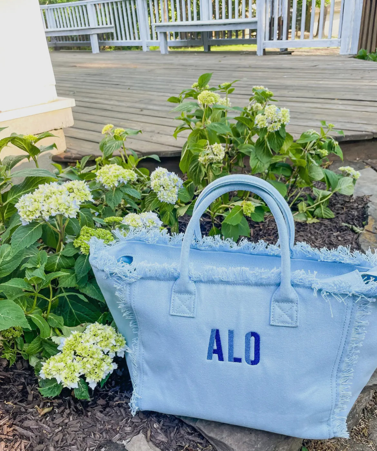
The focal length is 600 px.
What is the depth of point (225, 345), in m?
1.00
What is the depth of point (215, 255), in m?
1.08
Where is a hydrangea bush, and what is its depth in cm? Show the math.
Pixel: (256, 156)
Endpoints: (168, 99), (350, 194)
Size in the image = sqrt((350 - 168)**2 + (194 - 99)**2) = 205 px
Physical size ~ 50.4 cm
Depth = focal length * physical size / size in the image = 600 * 50.4 / 205 = 147.5 cm
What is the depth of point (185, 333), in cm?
101.2
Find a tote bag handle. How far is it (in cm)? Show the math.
Pixel: (281, 294)
Endpoints: (191, 218), (297, 316)
Size in the image = sqrt((297 - 191)**2 + (316 - 218)**2) = 144 px
Physical size ~ 23.6 cm
Depth = focal length * physical size / size in the image = 600 * 23.6 / 144 = 98.3 cm
